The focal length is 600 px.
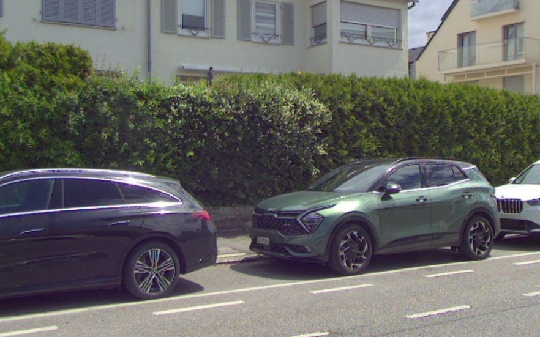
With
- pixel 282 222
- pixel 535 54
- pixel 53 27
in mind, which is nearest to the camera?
pixel 282 222

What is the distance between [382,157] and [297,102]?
2.88 meters

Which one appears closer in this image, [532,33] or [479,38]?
[532,33]

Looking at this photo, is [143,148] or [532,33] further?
[532,33]

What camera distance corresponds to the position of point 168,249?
7186mm

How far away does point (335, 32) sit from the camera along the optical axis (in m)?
21.6

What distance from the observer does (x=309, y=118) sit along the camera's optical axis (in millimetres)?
12758

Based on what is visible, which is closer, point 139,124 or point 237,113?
point 139,124

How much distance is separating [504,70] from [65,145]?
2769 cm

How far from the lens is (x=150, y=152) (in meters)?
10.8

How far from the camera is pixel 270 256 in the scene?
9.87 metres

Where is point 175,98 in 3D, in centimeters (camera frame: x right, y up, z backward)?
(-175, 124, -1108)

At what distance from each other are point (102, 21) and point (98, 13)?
0.26 meters

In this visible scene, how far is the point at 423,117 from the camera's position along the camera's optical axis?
14761 mm

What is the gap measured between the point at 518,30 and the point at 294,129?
24778 millimetres

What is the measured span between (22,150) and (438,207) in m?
6.71

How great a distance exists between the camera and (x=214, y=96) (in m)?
11.3

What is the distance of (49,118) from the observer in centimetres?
991

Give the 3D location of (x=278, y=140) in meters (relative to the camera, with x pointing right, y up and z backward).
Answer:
(0.15, 0.55, -12.11)

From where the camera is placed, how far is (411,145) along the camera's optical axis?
14.6 m

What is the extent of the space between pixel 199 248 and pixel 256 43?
15.3 m

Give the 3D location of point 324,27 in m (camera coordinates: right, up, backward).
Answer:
(1.94, 4.89, -21.61)

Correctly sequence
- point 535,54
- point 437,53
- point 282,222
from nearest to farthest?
1. point 282,222
2. point 535,54
3. point 437,53
